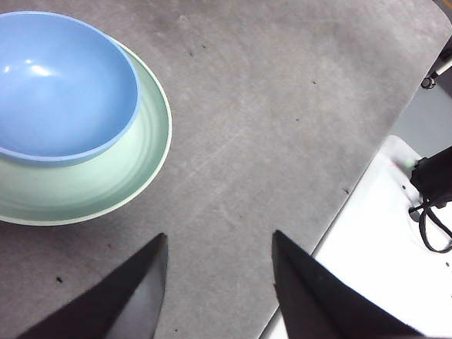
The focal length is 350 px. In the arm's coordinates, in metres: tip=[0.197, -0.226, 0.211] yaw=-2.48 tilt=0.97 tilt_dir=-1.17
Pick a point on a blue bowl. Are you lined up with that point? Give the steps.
Blue bowl: at (47, 85)
Where the gripper would land, going straight down: (138, 318)
Error right in the image ≈ -0.103 m
Error up in the image ≈ 0.169 m
Image right, in the arm's axes = (cos(yaw), sin(yaw)) = (cos(-2.48), sin(-2.48)) = (-0.789, -0.614)
Image up, in the arm's axes = (-sin(yaw), cos(yaw)) = (0.614, -0.789)
Move = error right · image right + error up · image up = -0.103 · (-0.789, -0.614) + 0.169 · (0.614, -0.789) = (0.185, -0.070) m
Goal = tip + move = (0.197, -0.226) + (0.185, -0.070) = (0.382, -0.296) m
Length of the move = √(0.185² + (-0.070)²) = 0.198 m
Lined up (within 0.02 m)? 0.198 ≥ 0.02, so no
